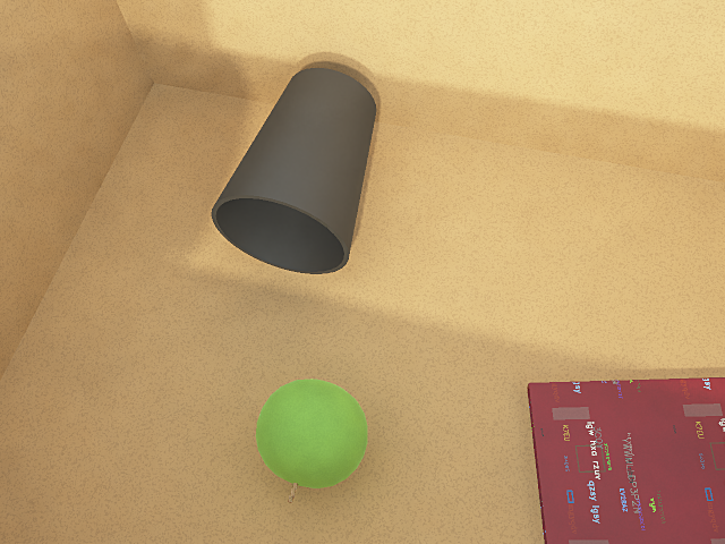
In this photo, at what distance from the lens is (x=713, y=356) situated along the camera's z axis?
17.80 inches

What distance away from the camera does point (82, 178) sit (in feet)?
1.705

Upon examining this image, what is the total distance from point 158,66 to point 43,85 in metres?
0.121

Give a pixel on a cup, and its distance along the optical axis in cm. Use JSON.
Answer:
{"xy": [303, 176], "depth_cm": 43.4}

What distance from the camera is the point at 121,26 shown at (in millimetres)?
527

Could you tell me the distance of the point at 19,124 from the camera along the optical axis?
446 mm

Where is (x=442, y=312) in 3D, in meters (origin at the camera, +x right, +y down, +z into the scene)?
(0.050, 0.025, 0.478)

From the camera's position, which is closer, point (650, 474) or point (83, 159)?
point (650, 474)

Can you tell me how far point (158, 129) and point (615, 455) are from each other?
1.254 ft

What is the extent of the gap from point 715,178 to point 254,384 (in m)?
0.325

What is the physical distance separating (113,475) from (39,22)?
269mm

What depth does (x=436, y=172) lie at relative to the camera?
52.7cm

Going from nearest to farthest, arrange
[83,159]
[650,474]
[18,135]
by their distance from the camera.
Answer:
[650,474] < [18,135] < [83,159]

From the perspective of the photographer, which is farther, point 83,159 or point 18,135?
point 83,159

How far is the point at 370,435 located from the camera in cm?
44.5

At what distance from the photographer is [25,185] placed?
463 millimetres

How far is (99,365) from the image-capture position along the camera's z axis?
1.571 feet

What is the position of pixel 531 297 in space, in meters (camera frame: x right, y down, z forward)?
(0.105, 0.016, 0.478)
